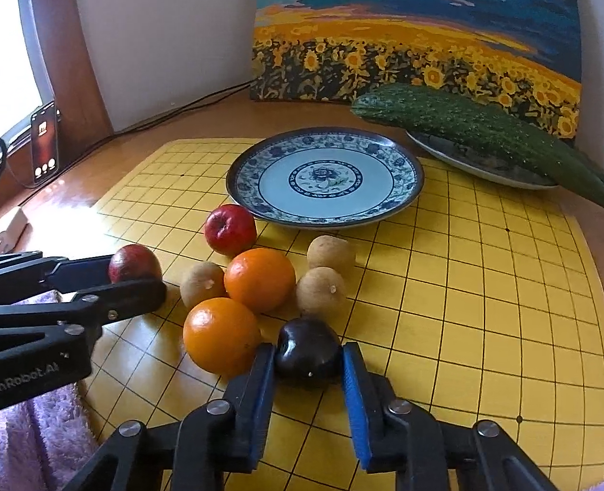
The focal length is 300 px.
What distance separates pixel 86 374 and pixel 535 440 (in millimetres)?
190

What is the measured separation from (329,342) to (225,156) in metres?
0.234

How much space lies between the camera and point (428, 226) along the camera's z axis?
0.183m

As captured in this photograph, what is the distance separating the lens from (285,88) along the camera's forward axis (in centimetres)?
40.3

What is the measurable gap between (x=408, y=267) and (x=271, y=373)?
10.2 centimetres

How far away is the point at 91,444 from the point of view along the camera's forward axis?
0.088 meters

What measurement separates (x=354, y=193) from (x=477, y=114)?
134 millimetres

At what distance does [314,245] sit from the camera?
6.04 inches

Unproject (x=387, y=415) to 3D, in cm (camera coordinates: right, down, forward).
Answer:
(2.3, 4.5, 6.7)

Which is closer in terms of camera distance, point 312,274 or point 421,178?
point 312,274

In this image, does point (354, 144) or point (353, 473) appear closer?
point (353, 473)

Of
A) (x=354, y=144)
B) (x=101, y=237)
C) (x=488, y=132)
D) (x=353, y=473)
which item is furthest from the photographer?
(x=354, y=144)

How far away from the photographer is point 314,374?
100 millimetres

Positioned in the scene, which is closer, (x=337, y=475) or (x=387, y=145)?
(x=337, y=475)

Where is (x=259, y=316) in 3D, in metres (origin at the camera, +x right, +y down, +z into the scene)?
(-0.022, 0.036, 0.145)

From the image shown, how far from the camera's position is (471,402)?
0.101 m

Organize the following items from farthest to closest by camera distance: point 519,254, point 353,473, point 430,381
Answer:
1. point 519,254
2. point 430,381
3. point 353,473

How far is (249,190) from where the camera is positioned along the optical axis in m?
0.216

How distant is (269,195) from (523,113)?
0.349 meters

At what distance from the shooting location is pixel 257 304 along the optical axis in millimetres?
130

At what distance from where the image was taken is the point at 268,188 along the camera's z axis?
0.724ft

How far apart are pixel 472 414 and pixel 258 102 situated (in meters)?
0.468

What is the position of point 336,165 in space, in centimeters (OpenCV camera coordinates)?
(2.8, -6.7, 23.8)
